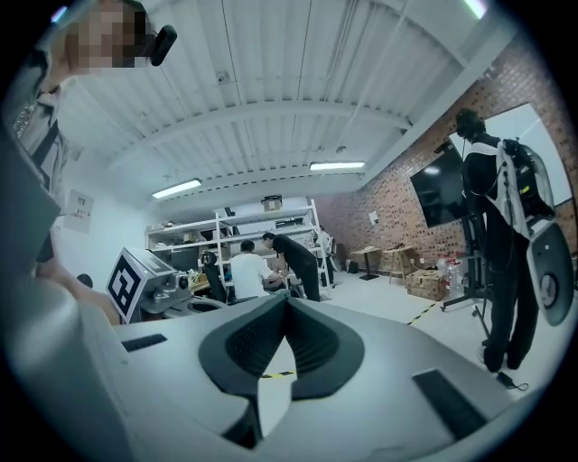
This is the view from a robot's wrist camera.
which farther the spot at pixel column 204, row 226 vs the spot at pixel column 324, row 166 - the spot at pixel column 204, row 226
Euclidean distance the spot at pixel column 231, row 239 to the spot at pixel column 324, row 166 - 2.17m
estimated 3D distance, the spot at pixel column 383, row 264 to the spot at pixel column 204, row 226 - 4.30m
the spot at pixel column 231, row 239 distance from lens - 2.42m
the spot at pixel column 159, row 193 vs the spot at pixel column 383, row 264 farther - the spot at pixel column 383, row 264
Euclidean distance the spot at pixel column 242, row 291 to the spot at pixel column 159, row 193 - 2.46m
